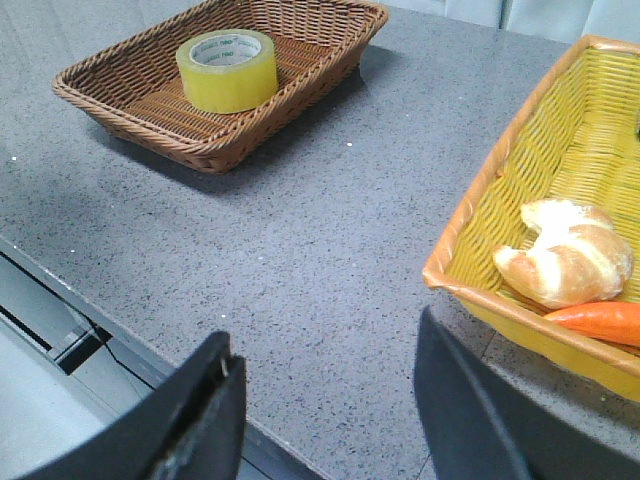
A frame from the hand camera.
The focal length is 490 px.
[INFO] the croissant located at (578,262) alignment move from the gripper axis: 17 cm right / 6 cm down.
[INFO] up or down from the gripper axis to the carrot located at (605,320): Down.
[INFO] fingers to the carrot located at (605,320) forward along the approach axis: 18 cm.
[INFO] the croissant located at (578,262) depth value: 32 cm.
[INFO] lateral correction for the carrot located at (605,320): Right.
